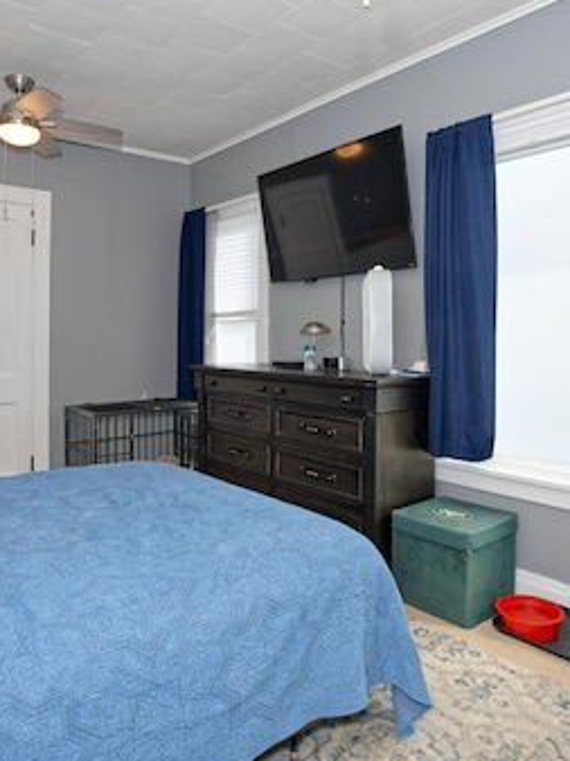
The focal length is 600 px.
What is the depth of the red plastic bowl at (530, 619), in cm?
266.3
